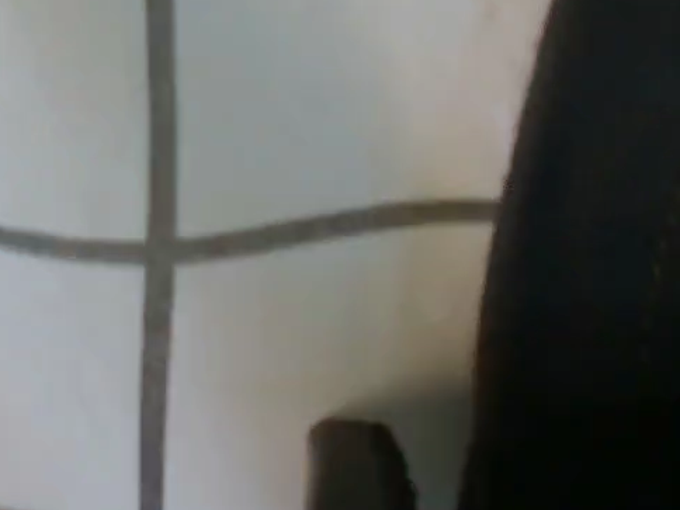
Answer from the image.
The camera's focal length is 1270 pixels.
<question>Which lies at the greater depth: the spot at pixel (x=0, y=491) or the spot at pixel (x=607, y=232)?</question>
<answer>spot at pixel (x=0, y=491)</answer>
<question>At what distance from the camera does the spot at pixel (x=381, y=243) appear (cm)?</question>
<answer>11.9</answer>
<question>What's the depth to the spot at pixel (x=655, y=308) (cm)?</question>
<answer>11.3</answer>
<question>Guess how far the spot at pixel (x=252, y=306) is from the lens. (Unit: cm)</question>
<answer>12.2</answer>
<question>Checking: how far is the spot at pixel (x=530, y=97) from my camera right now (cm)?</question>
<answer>11.0</answer>
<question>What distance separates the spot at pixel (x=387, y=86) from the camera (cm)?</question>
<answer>11.1</answer>
